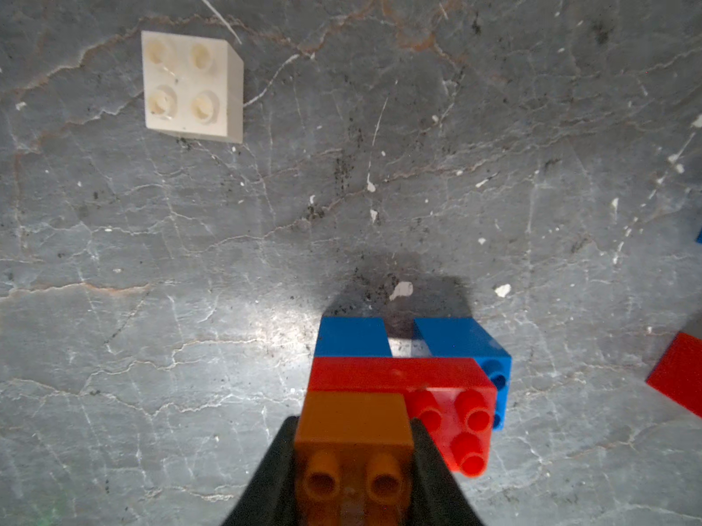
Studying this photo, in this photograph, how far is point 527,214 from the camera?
0.142 metres

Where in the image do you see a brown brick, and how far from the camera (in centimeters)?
(352, 406), 8.9 centimeters

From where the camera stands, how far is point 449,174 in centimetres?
13.8

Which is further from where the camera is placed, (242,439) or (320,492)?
(242,439)

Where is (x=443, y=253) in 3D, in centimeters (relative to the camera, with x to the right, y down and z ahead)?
(4.6, -0.4, 14.6)

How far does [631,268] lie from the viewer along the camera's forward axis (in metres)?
0.148

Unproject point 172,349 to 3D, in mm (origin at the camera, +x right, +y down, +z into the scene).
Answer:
(-93, 42, 156)

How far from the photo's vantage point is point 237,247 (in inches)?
5.72

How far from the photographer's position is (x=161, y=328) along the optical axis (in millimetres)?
154

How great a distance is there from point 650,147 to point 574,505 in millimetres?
194

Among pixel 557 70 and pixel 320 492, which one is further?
pixel 557 70

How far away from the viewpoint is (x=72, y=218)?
14.2 centimetres

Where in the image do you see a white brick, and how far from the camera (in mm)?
(187,82), 112 mm

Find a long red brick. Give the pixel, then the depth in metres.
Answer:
(406, 375), 0.105 metres

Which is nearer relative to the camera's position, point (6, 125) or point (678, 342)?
point (6, 125)

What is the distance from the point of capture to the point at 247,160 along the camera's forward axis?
0.449ft

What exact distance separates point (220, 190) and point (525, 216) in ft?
0.480

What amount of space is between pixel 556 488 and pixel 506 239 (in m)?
0.150

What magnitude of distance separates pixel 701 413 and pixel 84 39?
0.317 meters

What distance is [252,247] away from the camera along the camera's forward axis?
0.145 m
